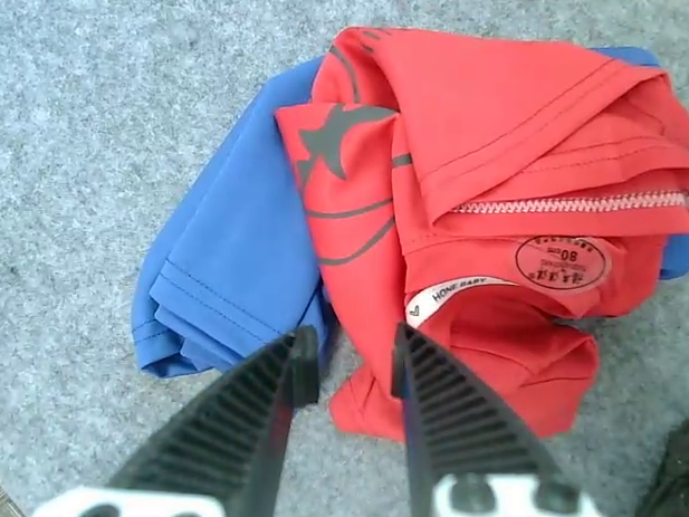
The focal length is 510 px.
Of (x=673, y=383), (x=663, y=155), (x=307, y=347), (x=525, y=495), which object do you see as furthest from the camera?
(x=673, y=383)

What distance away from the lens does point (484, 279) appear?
0.621 feet

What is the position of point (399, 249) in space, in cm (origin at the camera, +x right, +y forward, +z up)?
(2.1, 19.0, 0.3)

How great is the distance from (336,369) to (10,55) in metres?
0.200

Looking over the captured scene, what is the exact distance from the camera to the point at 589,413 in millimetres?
243

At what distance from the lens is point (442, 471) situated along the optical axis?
8.4cm

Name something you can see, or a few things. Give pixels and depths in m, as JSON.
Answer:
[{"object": "blue shirt", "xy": [232, 259], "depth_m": 0.196}, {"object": "red shirt", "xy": [484, 191], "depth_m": 0.178}]

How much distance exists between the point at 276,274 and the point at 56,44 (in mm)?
138

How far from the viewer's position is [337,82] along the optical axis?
0.634 ft

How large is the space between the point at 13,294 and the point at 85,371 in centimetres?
4.7

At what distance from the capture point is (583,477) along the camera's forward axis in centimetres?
24.8

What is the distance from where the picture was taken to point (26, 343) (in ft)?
0.749

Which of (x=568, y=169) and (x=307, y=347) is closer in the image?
(x=307, y=347)

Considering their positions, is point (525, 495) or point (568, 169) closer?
point (525, 495)

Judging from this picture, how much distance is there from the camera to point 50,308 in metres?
0.224

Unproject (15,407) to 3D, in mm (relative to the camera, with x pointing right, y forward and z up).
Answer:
(-152, 234, -69)

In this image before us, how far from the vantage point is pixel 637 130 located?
17.6 cm

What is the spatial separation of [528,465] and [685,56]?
0.206 metres
